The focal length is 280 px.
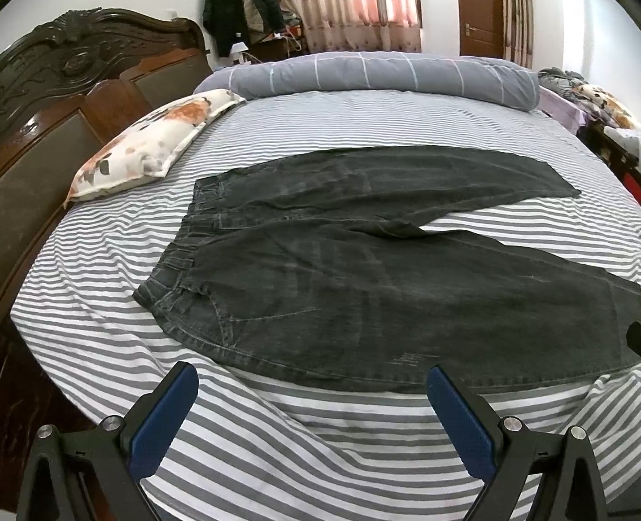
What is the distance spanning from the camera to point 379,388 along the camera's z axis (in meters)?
0.245

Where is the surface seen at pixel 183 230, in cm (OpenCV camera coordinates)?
(-22.4, -5.3, 41.6)

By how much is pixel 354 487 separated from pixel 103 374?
0.322m

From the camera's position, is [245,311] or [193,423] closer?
[193,423]

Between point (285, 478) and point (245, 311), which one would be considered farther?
point (245, 311)

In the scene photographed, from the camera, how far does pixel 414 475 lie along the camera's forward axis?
181mm

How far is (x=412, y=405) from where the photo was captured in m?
0.228

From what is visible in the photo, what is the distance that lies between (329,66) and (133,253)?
1005 mm

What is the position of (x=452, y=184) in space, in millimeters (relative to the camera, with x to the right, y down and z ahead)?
(234, -139, 441)

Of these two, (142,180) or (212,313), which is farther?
(142,180)

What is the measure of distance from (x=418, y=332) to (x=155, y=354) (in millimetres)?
304

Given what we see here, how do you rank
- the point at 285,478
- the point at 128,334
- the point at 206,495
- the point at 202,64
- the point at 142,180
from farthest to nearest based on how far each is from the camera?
the point at 202,64
the point at 142,180
the point at 128,334
the point at 285,478
the point at 206,495

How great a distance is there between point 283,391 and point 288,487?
0.111 meters

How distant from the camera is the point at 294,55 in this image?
2252mm

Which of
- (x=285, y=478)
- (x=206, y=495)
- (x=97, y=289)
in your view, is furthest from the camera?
(x=97, y=289)

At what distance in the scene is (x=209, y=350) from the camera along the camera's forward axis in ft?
0.908

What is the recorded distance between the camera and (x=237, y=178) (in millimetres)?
492

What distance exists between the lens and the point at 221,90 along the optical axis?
0.865 metres

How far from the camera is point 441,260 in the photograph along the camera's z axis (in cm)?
33.0

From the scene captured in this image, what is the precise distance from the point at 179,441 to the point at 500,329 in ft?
1.089

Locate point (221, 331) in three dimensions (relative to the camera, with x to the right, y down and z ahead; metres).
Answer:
(-0.112, 0.079, 0.292)

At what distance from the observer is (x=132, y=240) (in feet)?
1.400

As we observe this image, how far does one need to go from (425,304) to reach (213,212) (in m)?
0.345
